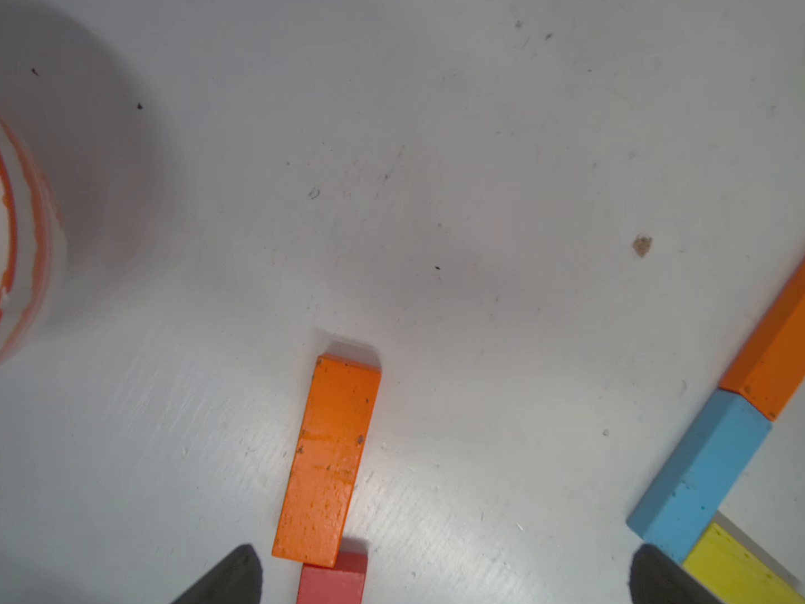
Q: The orange block seen at (345,384): how wide?
A: 3.0 cm.
